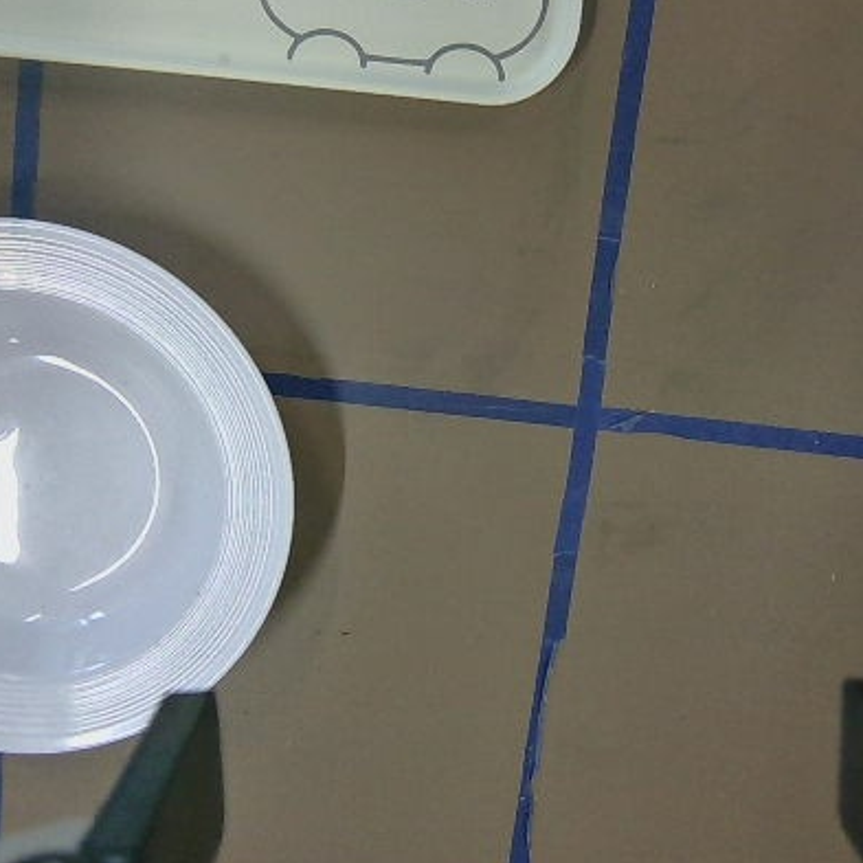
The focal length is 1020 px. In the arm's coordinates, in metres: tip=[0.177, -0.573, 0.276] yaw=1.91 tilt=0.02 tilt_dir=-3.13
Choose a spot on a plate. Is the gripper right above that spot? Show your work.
Plate: at (16, 473)
Spot straight below the gripper: (474, 415)
Gap right in the image ≈ -0.195 m
Gap up in the image ≈ -0.019 m
Image right, in the arm's axes = (cos(yaw), sin(yaw)) = (cos(1.91), sin(1.91)) = (-0.333, 0.943)
Image up, in the arm's axes = (-sin(yaw), cos(yaw)) = (-0.943, -0.333)
Move = gap right * image right + gap up * image up = -0.195 * (-0.333, 0.943) + (-0.019) * (-0.943, -0.333) = (0.083, -0.178) m
New position = tip + move = (0.177, -0.573) + (0.083, -0.178) = (0.260, -0.751) m
Distance to move = sqrt(0.083^2 + (-0.178)^2) = 0.196 m
Lined up (within 0.02 m)? 0.196 >= 0.02, so no
